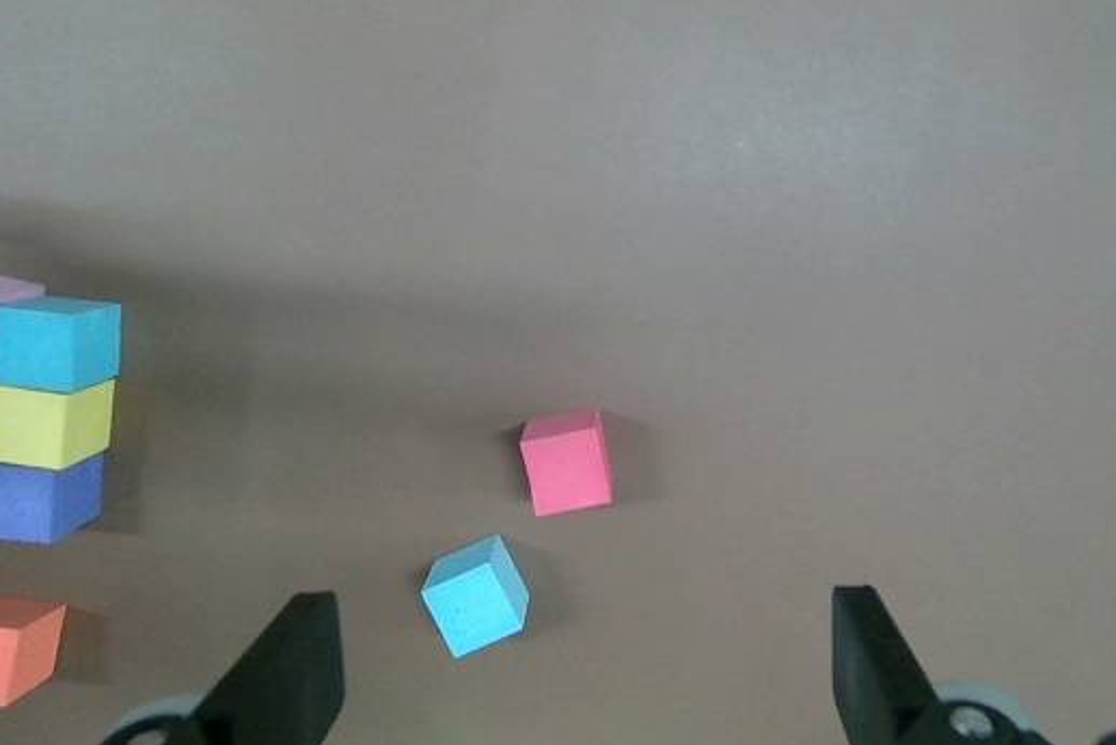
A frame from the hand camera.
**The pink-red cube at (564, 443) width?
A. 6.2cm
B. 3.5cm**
A

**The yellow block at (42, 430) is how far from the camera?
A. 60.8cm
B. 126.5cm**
A

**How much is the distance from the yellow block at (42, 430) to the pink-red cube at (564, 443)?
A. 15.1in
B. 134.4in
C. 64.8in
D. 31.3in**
A

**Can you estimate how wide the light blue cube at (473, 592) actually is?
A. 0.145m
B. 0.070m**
B

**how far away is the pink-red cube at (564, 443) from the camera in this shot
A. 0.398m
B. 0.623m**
B

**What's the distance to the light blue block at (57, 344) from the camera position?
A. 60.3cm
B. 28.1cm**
A

